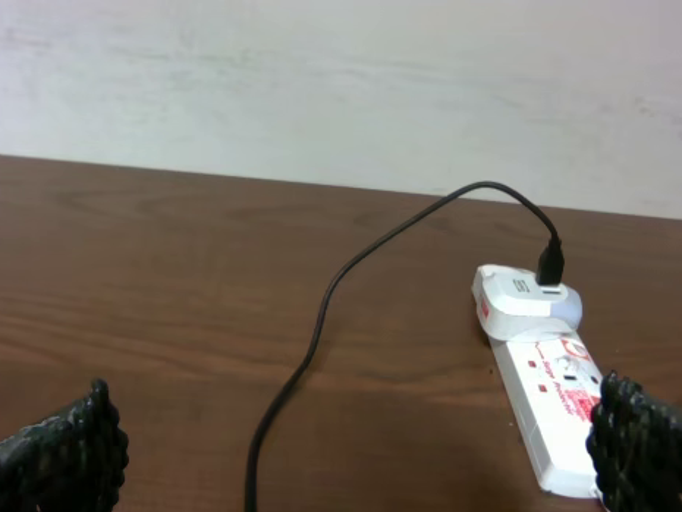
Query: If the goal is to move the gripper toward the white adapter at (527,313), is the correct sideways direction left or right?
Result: right
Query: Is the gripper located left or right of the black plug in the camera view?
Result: left
